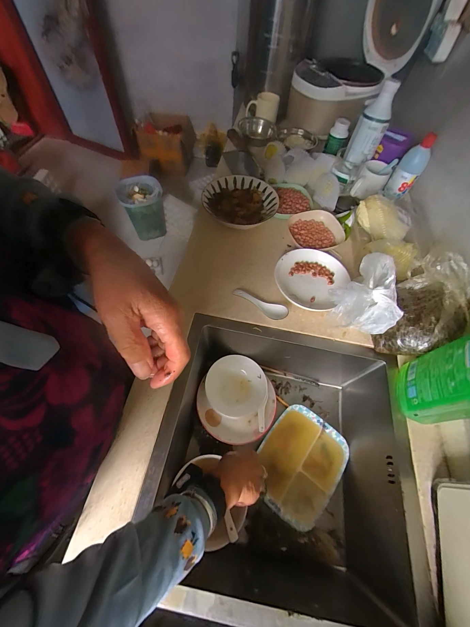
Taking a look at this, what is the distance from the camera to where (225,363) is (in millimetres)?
647

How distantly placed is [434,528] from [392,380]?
0.774 ft

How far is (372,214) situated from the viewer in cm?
60.8

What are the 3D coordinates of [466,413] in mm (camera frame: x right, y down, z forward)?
(346, 149, 369)

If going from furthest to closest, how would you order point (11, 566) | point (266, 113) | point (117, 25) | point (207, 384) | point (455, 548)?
1. point (117, 25)
2. point (266, 113)
3. point (207, 384)
4. point (455, 548)
5. point (11, 566)

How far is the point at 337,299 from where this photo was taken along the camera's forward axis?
474mm

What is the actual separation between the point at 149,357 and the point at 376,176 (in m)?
0.827

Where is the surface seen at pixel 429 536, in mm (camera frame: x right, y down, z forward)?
(303, 347, 385)

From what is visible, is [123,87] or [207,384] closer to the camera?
[207,384]

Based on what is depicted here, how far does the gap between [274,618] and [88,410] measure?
37.7 centimetres

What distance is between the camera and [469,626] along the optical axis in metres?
0.295

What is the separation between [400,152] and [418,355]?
599 mm

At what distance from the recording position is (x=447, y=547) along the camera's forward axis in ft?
1.179

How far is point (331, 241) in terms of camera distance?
2.165 ft

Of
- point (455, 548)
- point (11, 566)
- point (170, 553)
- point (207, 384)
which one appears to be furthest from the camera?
point (207, 384)

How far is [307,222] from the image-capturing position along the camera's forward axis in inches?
27.52

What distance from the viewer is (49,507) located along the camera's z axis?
0.203 m

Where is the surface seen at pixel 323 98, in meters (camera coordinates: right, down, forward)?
(0.297, -0.721, 0.830)

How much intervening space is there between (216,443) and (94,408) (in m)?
0.400

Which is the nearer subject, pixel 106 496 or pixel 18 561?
pixel 18 561

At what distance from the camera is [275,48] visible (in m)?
0.873

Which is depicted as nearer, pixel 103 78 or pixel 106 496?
pixel 106 496

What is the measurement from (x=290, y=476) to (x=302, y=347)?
0.305 m
